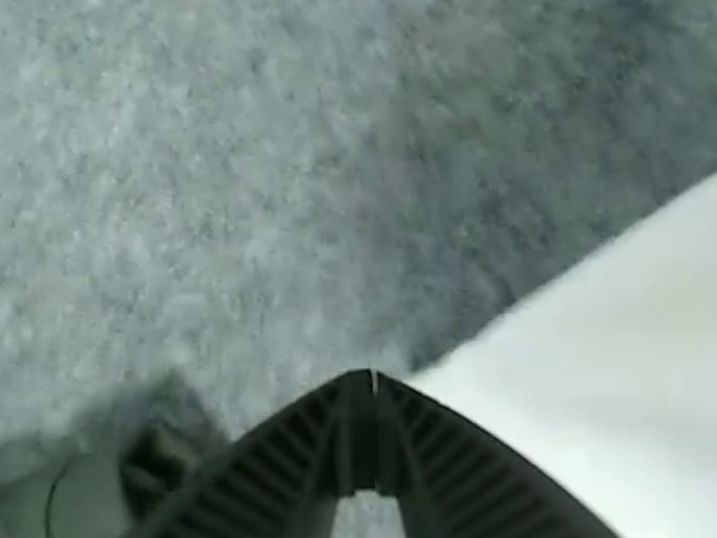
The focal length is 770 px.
The depth of the point at (11, 477) exceeds that of the point at (384, 405) by 8.4 cm.
The depth of the dark olive shirt at (40, 525) is 17.3 cm.
Between the point at (695, 290) and the point at (372, 259), the one lying at greater depth is the point at (372, 259).
The point at (611, 470) lies at roughly 15.1 cm from the camera.
From the viewpoint of this photo, the point at (693, 151) is 14.2 cm away.
Measured from the camera, the point at (529, 81) is 15.3 cm away.
The straight-line distance between the point at (529, 81) and the dark olive shirt at (40, 525) is 13.9 cm.
The Euclidean distance from the point at (693, 151) to the point at (372, 259) measures 6.9 cm.
